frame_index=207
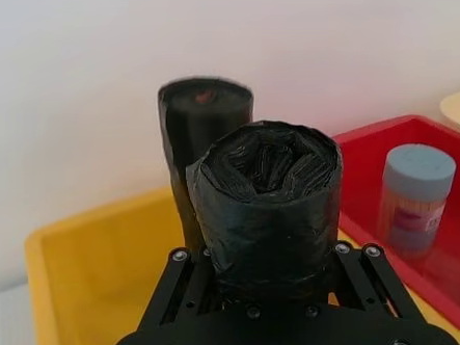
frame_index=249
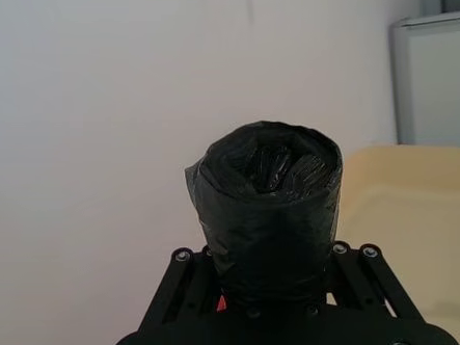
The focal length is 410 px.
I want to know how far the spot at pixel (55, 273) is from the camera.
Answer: around 30.4 cm
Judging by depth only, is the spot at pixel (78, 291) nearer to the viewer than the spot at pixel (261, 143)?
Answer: no
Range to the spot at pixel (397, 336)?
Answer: around 11.0 cm
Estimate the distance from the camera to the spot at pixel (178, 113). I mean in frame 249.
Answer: around 38.6 cm
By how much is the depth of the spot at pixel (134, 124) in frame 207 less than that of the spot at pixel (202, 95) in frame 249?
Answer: 11.1 cm
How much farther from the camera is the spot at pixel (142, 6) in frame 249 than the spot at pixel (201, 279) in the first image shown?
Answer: 19.9 cm
